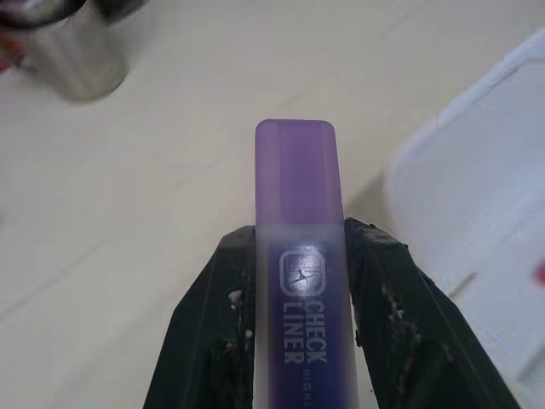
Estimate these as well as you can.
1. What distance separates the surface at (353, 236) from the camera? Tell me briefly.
The distance from the camera to the surface at (353, 236) is 8.9 cm.
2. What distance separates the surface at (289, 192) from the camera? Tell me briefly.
The distance from the camera to the surface at (289, 192) is 9.3 cm.
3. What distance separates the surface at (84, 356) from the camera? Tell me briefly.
The distance from the camera to the surface at (84, 356) is 19.4 cm.
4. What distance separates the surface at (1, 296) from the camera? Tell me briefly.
The distance from the camera to the surface at (1, 296) is 21.9 cm.
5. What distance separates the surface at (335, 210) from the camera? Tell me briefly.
The distance from the camera to the surface at (335, 210) is 9.4 cm.
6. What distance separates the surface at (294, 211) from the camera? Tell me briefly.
The distance from the camera to the surface at (294, 211) is 9.1 cm.
